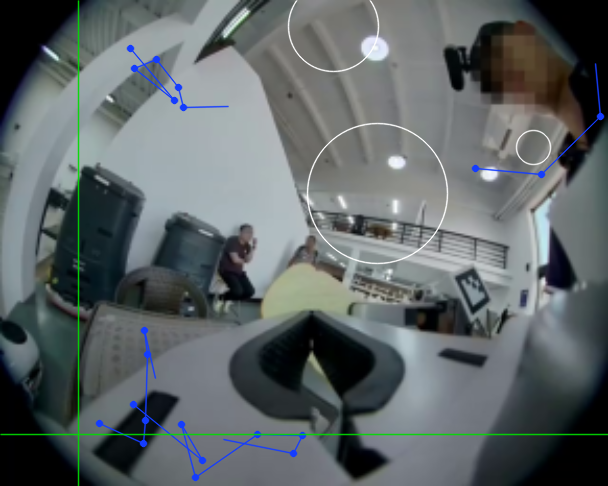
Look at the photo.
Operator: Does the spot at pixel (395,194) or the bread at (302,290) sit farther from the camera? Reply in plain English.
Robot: the spot at pixel (395,194)
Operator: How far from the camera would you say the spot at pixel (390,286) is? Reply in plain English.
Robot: Roughly 4.28 metres from the viewpoint.
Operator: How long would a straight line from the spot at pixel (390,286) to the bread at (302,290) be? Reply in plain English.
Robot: 5.21 metres
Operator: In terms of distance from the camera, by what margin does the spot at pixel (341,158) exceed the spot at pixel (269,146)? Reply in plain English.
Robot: Roughly 3.84 metres.
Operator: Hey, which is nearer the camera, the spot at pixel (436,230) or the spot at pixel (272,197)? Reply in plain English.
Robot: Going with the spot at pixel (272,197).
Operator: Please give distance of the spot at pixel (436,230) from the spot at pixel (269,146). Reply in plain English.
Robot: About 5.39 metres, straight-line.
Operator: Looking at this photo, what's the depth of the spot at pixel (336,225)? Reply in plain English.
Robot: Close to 5.91 metres.
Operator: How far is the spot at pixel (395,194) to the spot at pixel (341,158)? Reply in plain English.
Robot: My estimate is 2.94 metres.
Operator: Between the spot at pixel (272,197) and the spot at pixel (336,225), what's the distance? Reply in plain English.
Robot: approx 3.83 metres
